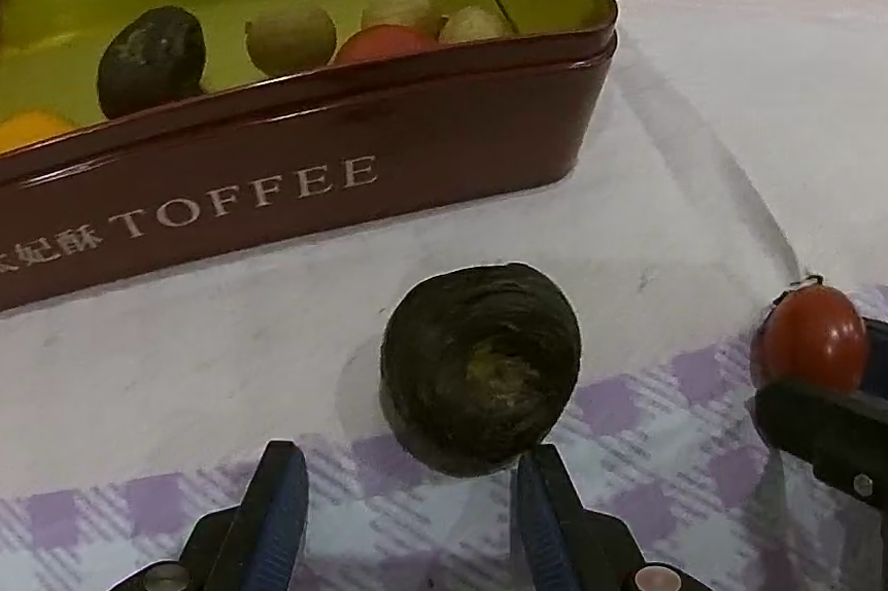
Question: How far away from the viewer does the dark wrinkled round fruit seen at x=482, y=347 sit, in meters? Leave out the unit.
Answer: 0.116

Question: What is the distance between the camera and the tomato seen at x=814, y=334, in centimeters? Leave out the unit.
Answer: 12.4

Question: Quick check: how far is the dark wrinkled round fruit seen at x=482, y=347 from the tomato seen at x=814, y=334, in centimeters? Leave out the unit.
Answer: 8.0

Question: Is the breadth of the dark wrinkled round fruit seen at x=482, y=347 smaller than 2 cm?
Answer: no

